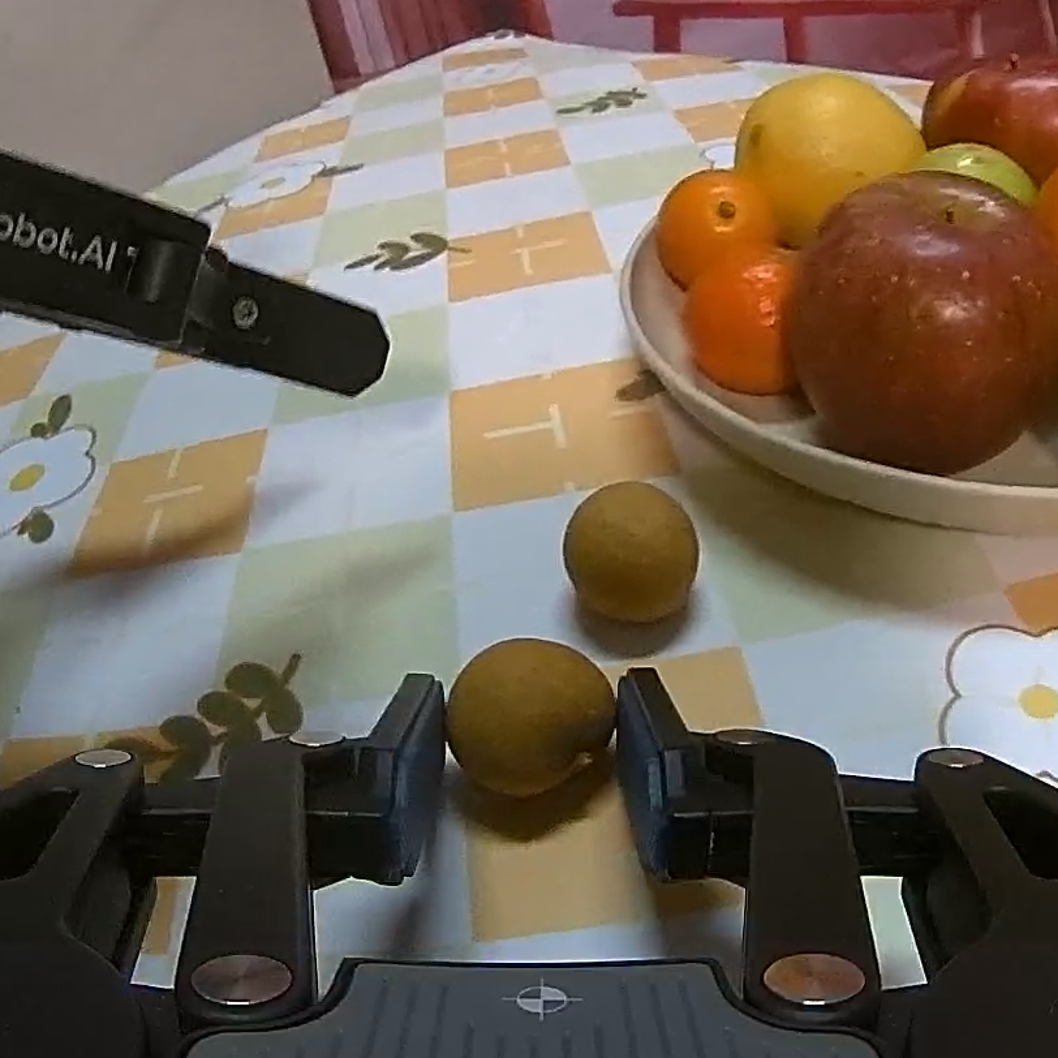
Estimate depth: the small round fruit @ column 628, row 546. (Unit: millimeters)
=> It's 182 millimeters away.
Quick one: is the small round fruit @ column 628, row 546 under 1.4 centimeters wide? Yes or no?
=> No.
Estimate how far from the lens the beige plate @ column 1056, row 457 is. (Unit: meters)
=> 0.198 meters or so.
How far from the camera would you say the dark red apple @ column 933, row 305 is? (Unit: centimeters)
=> About 17.0 centimeters from the camera.
